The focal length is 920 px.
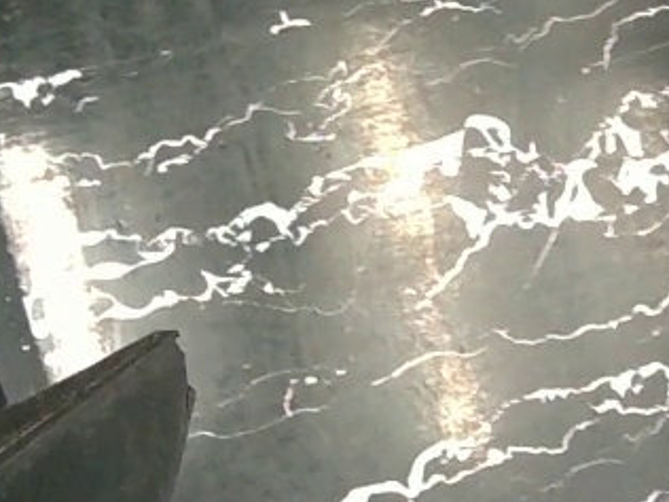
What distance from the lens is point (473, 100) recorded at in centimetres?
40.2

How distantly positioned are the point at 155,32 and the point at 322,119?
0.076 m

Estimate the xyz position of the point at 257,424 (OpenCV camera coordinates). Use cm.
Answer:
(-3.2, 7.5, 40.9)

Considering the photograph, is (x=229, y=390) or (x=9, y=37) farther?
(x=229, y=390)

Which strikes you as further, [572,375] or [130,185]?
[572,375]

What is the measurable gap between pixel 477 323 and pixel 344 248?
2.75 inches

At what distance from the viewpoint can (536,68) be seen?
0.404m

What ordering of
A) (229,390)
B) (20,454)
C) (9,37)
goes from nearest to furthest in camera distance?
1. (20,454)
2. (9,37)
3. (229,390)

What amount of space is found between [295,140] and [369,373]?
0.352ft

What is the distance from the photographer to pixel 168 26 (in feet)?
1.270

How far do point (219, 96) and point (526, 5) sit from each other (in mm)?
140

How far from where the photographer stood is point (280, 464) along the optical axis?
0.412 m

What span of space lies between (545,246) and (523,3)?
0.361 ft

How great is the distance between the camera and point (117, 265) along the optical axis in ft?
1.298

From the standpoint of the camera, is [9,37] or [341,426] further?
[341,426]

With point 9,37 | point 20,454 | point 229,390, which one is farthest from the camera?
point 229,390

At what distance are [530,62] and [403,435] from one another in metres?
0.177

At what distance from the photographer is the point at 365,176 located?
402 millimetres

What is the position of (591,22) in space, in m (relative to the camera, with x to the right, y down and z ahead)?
(0.117, -0.104, 0.404)

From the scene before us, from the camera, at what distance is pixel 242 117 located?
0.394 m

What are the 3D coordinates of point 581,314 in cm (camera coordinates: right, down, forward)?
(11.5, 3.0, 41.8)

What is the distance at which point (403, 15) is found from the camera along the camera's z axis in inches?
15.57

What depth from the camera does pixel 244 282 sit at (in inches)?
15.82
